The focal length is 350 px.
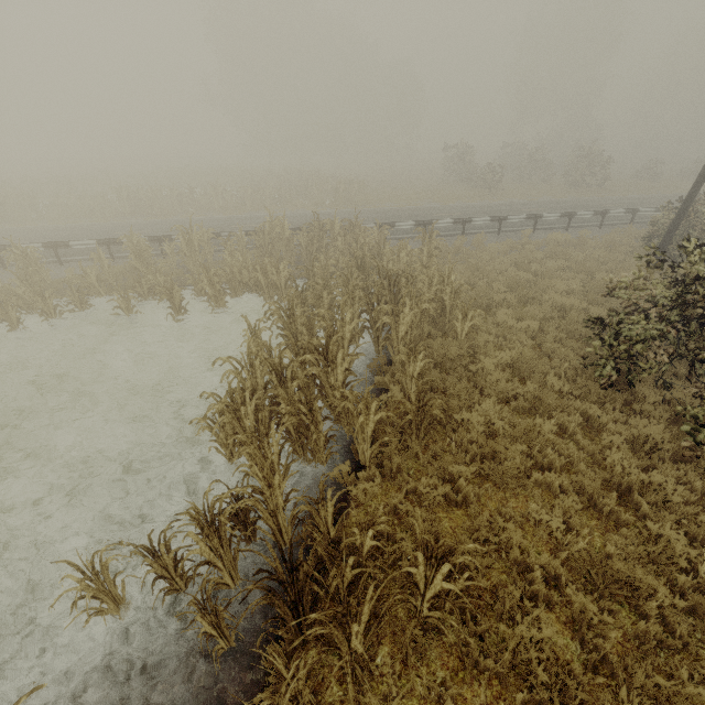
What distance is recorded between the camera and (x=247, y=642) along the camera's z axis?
4117mm

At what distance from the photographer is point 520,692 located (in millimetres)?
3508

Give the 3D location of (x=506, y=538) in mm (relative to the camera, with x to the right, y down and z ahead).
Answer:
(2110, 2548, 4840)

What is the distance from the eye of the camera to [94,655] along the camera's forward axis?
4.15 meters

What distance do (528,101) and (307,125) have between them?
2834cm

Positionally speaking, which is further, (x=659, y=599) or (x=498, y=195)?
(x=498, y=195)

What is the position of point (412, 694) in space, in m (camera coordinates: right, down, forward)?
(0.63, 3.58, 3.69)

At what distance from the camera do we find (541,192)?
28391 mm

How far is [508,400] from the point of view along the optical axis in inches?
300

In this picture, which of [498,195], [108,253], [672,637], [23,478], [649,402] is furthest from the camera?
[498,195]

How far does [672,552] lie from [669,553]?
0.20ft

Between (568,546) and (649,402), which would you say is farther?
(649,402)

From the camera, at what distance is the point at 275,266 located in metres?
11.5

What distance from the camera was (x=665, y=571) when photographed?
4.60m

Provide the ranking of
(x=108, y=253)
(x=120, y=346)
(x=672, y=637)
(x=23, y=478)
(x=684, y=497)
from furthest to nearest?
(x=108, y=253) → (x=120, y=346) → (x=23, y=478) → (x=684, y=497) → (x=672, y=637)

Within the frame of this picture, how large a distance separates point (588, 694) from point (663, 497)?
10.6 ft

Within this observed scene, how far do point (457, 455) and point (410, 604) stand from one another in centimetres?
229

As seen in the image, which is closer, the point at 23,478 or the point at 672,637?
the point at 672,637

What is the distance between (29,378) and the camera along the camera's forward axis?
945cm

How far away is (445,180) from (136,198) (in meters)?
25.4

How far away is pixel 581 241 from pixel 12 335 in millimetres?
22510
